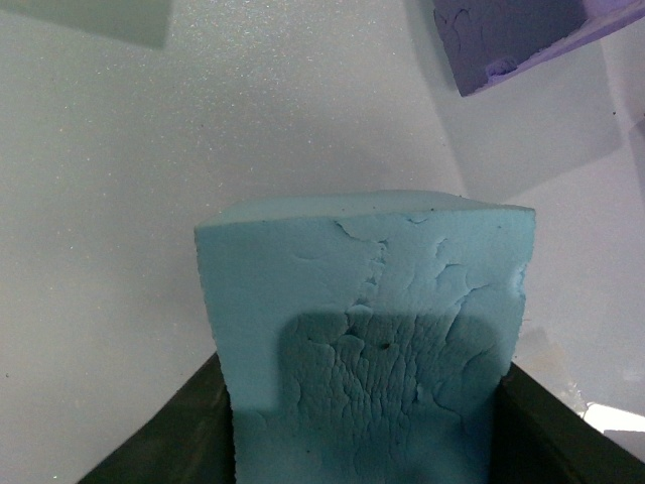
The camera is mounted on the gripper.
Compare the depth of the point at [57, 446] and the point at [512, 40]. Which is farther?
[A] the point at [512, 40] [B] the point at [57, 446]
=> B
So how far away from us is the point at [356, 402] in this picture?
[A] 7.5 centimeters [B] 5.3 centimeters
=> A
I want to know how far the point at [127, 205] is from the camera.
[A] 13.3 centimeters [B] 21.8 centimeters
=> A
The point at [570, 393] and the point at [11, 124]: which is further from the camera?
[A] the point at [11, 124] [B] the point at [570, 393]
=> B
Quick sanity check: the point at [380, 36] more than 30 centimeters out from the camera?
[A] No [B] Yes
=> A
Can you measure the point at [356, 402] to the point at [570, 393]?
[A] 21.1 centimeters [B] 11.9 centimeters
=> B
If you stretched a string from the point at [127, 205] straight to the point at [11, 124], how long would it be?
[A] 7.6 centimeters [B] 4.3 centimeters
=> B
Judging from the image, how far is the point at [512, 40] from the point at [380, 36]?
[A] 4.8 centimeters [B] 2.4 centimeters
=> A
